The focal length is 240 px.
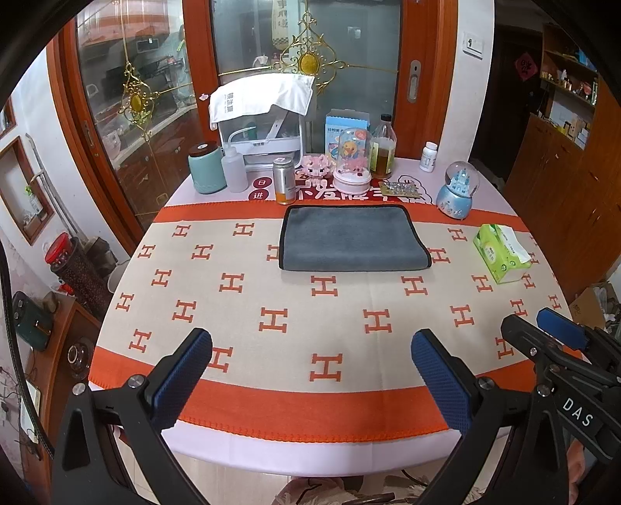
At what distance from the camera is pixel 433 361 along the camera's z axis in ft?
0.289

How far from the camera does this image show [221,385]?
1.035ft

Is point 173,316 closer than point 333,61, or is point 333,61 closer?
point 173,316

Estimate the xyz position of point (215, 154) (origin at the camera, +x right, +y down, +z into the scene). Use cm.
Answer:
(-25.5, -29.9, 56.9)

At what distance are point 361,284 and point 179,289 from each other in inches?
14.10

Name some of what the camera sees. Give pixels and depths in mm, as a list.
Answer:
- metal can (284, 180): 539 mm
- green tissue pack (500, 253): 397 mm
- worktop (294, 407): 297 mm
- snow globe (458, 190): 511 mm

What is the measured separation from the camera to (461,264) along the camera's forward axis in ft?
1.493

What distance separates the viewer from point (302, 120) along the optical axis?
58.0cm

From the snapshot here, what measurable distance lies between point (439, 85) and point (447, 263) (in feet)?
2.039

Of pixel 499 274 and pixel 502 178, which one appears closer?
pixel 499 274

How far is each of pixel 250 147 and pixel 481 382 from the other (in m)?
0.718

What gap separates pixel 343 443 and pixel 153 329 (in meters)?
0.380

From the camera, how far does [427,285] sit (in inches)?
16.71

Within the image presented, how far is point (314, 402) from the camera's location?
0.991ft

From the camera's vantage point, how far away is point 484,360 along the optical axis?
0.314 meters

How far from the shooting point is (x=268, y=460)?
0.243 m

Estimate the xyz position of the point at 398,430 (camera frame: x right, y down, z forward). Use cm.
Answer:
(12.8, 23.9, 26.5)

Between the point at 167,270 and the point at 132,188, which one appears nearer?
the point at 167,270
